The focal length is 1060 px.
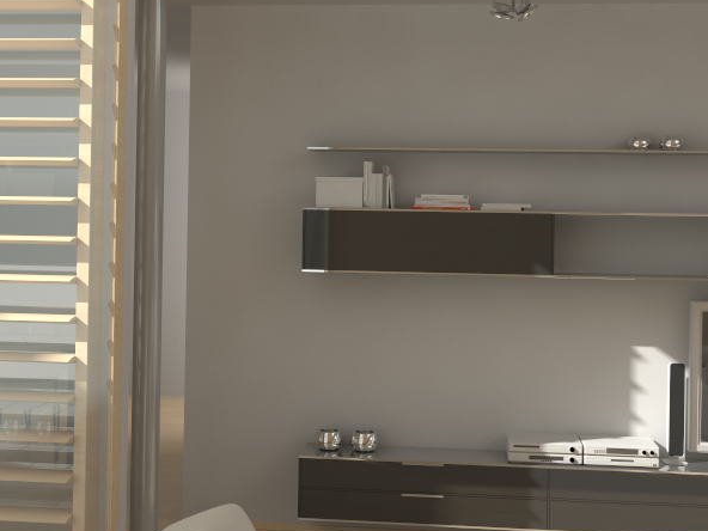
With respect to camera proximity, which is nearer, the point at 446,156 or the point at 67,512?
the point at 67,512

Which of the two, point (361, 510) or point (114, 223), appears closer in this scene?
point (114, 223)

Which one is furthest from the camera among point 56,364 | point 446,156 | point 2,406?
point 446,156

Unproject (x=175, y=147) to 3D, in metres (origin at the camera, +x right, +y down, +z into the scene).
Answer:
(-1.58, -1.04, 9.34)

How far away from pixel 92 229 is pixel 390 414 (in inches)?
82.2

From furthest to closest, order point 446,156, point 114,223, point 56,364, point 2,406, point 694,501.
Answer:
point 446,156
point 694,501
point 114,223
point 56,364
point 2,406

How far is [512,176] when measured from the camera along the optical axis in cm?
531

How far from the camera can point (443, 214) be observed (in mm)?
5054

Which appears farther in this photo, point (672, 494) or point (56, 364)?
point (672, 494)

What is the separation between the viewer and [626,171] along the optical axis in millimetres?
5255

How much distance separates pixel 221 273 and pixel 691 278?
2.31m

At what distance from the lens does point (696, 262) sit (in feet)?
17.2

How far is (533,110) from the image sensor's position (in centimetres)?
529

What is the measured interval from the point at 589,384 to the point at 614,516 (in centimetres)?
65

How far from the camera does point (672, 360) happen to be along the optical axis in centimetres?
527

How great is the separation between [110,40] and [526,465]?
272 centimetres

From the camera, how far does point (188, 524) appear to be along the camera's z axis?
2760 mm

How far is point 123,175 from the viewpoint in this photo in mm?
4263

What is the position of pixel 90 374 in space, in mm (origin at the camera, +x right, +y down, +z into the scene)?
(-981, 406, 3958)

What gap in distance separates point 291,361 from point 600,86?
6.85ft

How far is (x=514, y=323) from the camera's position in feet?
17.5

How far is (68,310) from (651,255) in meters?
2.92

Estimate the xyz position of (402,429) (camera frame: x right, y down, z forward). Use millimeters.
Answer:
(245, 830, 5423)
